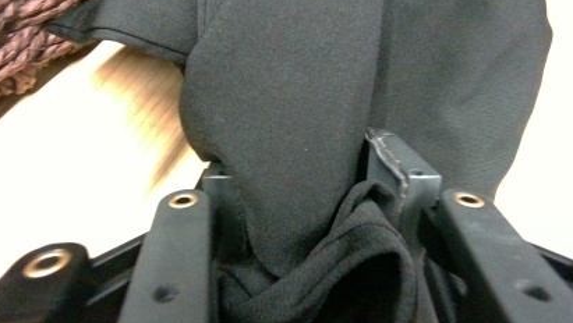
- How far away does the point at (241, 241) sit from the point where this was shot, in cm? No need to be exact. Spell it out.
- eight centimetres
- Could you estimate how far the garment located at (293, 98) is from the camera, in cm? No need to be exact. Spell it out.
- eight centimetres
- Estimate the distance from the camera to the point at (416, 166). Measure in cm. No need to be exact. Spell it out.
- eight centimetres
- Along the viewing direction, how far away is the point at (214, 148), in cm? No need to be exact. Spell it out.
- eight centimetres
